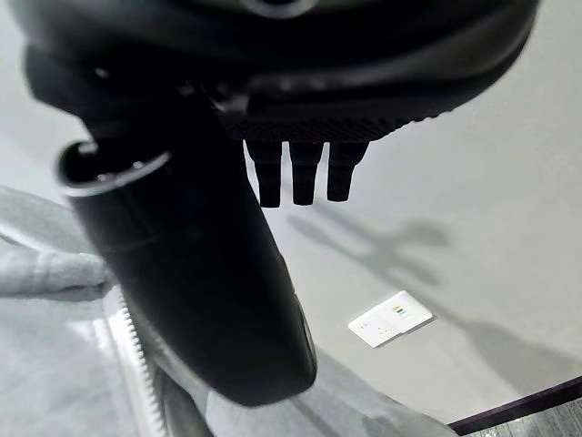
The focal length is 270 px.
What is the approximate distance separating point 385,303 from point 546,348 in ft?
1.029

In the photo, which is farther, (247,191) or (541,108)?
(541,108)

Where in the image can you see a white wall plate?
(391,319)

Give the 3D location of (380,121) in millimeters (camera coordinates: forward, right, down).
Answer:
(74, 24, -29)

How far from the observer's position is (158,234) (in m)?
0.065

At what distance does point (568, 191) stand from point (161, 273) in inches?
19.66

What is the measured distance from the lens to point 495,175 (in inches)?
14.33

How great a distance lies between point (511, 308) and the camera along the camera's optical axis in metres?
0.468

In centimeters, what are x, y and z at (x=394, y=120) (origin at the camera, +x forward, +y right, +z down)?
(7.4, 2.8, -2.9)

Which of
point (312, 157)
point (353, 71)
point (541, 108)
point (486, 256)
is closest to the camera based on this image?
point (353, 71)

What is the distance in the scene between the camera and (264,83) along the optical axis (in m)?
0.060

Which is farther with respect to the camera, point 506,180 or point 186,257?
point 506,180

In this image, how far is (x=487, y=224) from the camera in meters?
0.399

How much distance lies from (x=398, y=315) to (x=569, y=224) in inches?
11.24

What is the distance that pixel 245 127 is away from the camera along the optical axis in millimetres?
72

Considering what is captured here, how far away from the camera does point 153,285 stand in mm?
71

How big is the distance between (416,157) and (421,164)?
0.013 meters

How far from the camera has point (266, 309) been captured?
0.083 m
